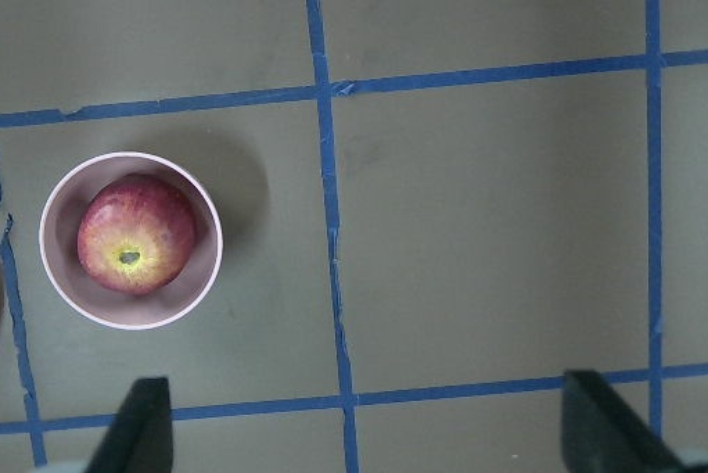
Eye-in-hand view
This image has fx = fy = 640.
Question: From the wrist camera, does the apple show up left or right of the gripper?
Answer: left

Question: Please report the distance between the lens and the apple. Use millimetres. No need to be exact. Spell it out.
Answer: four hundred seven millimetres

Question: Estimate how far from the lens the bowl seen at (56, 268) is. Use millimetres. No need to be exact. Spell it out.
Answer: four hundred twenty-nine millimetres

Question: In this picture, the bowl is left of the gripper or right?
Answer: left

